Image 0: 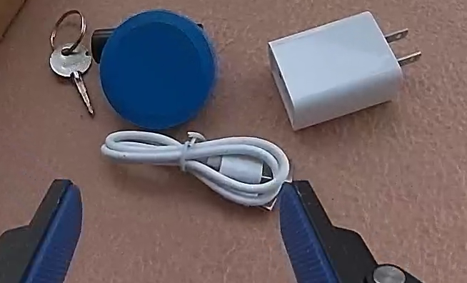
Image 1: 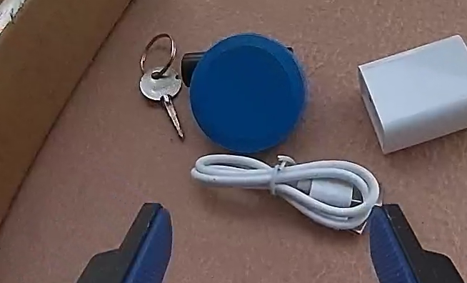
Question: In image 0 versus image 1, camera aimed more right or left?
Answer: right

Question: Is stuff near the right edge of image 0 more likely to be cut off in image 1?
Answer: yes

